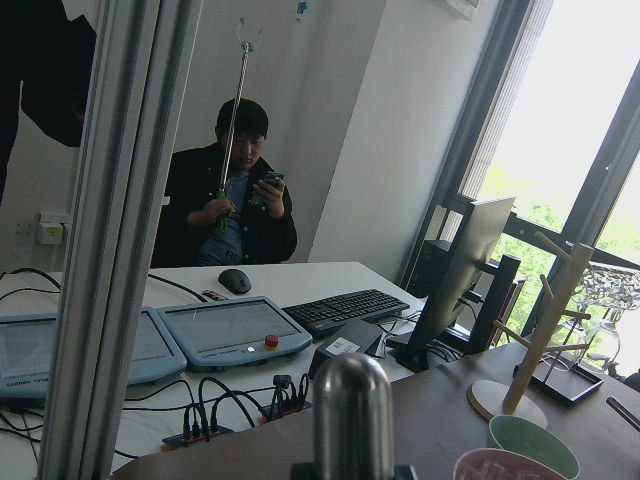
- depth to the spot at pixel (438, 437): 0.734 m.
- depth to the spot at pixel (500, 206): 1.045 m.
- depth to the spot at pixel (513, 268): 1.055 m.
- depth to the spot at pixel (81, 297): 0.378 m.
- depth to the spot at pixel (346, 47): 2.255 m.
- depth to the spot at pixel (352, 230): 2.594 m.
